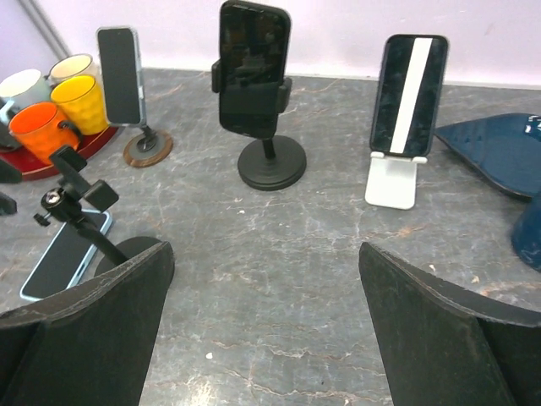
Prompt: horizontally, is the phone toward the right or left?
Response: Right

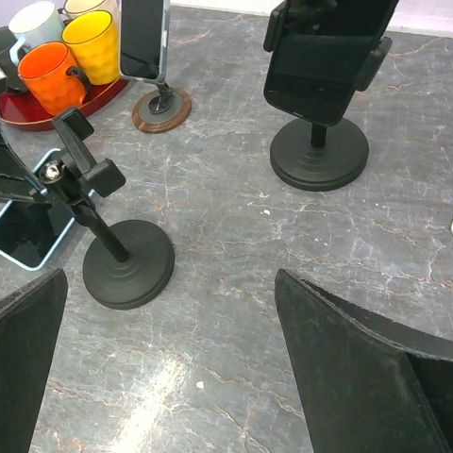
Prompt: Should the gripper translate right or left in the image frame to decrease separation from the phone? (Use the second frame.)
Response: Left

